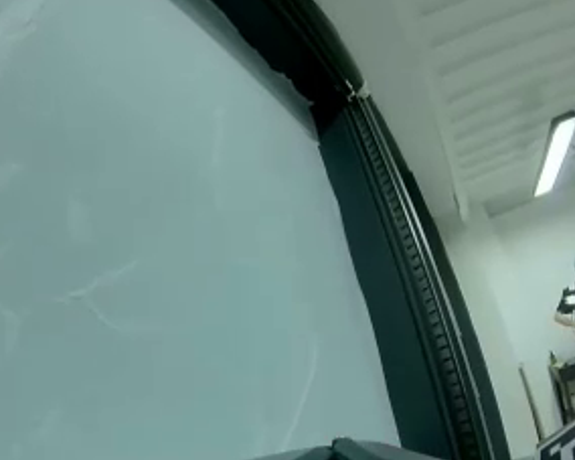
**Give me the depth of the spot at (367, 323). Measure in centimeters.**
About 35.4 centimeters.

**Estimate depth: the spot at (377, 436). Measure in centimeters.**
About 24.9 centimeters.

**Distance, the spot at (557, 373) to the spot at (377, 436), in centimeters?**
About 337.6 centimeters.

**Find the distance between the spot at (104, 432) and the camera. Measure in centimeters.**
About 9.0 centimeters.

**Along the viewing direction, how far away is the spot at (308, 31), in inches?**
About 16.8 inches.

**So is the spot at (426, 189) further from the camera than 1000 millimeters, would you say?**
Yes.

